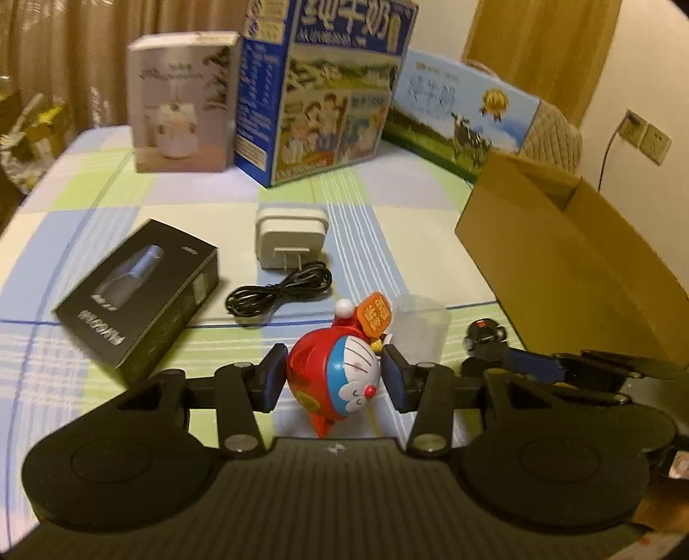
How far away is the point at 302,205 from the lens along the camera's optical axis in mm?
388

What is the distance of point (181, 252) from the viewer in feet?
0.773

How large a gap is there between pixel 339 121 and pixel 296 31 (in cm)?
15.6

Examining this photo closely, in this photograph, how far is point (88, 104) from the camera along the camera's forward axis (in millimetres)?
981

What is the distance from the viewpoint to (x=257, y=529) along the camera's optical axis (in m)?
0.038

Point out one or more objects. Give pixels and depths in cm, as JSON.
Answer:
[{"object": "red cartoon cat toy", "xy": [340, 375], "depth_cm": 12.9}]

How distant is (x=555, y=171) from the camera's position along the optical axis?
35.8 cm

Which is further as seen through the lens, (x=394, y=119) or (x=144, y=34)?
(x=144, y=34)

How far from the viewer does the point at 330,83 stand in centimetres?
34.9

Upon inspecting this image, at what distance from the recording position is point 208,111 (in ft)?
1.119

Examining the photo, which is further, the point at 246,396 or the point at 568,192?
the point at 568,192

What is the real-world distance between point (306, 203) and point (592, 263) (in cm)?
32.2

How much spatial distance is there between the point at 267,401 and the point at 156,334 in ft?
0.455

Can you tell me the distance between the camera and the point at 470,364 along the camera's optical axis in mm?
194

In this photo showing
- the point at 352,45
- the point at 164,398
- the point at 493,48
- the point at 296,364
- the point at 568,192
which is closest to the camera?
the point at 164,398

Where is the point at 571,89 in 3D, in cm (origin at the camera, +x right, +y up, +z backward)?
(66.1, 51.8, -61.2)

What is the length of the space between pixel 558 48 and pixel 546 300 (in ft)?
2.467

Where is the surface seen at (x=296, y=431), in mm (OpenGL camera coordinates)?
(-27, -108, -201)
